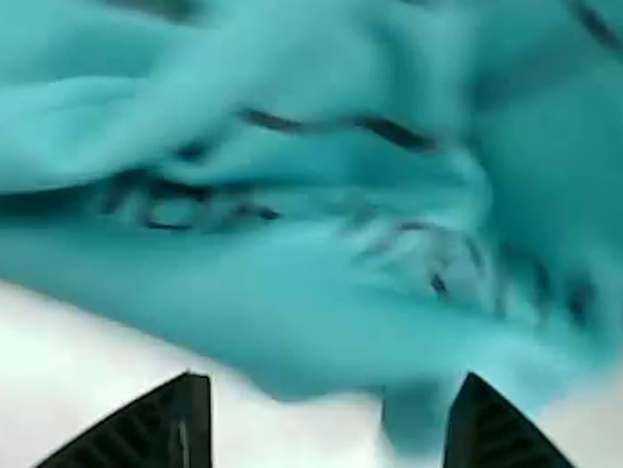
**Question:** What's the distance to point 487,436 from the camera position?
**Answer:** 11.2 centimetres.

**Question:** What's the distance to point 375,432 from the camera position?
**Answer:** 21.1 centimetres.

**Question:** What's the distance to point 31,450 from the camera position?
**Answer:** 20.2 centimetres.

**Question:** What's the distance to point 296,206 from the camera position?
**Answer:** 18.1 centimetres.

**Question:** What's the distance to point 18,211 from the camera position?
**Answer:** 17.3 centimetres.

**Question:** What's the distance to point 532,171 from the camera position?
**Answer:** 18.7 centimetres.

